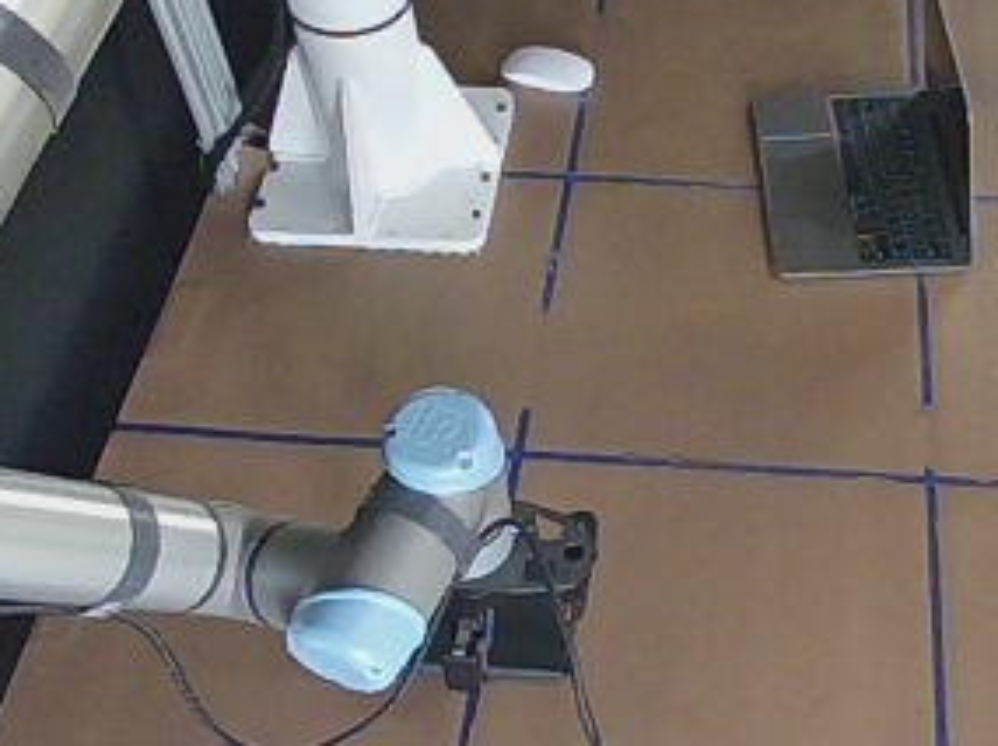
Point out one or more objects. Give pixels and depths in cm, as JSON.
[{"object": "grey laptop", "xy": [856, 183], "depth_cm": 146.6}, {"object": "white computer mouse", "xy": [534, 68], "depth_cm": 156.7}]
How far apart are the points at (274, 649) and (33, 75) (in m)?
0.68
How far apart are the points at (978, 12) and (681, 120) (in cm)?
43.8
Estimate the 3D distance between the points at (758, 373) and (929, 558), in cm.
26.7
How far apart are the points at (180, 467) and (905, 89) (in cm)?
94.5
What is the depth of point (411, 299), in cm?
136.8
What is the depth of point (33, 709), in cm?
109.9
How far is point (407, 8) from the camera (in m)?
1.29
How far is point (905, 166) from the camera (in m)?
1.48
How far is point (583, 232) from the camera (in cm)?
142.8
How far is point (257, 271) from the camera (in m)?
1.40
